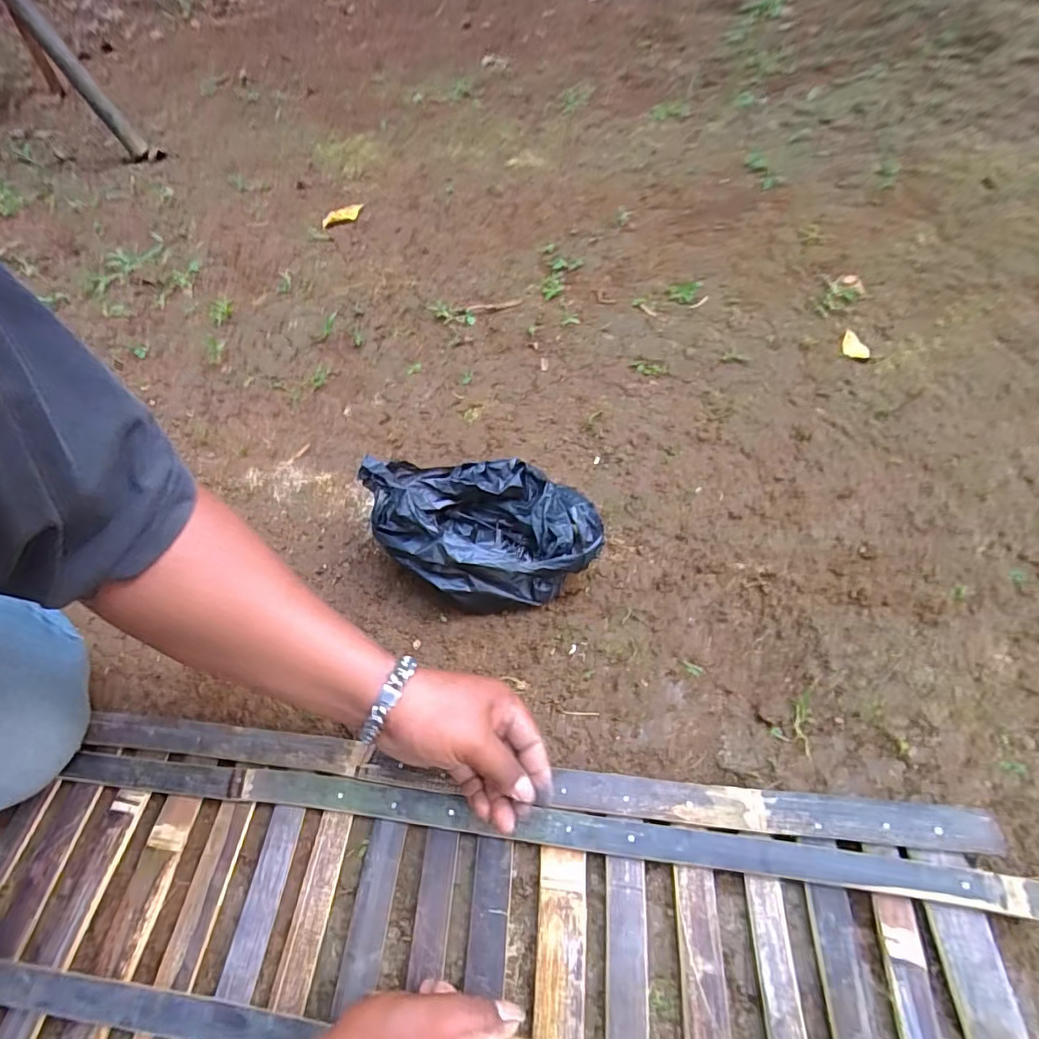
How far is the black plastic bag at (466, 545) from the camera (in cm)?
51.3
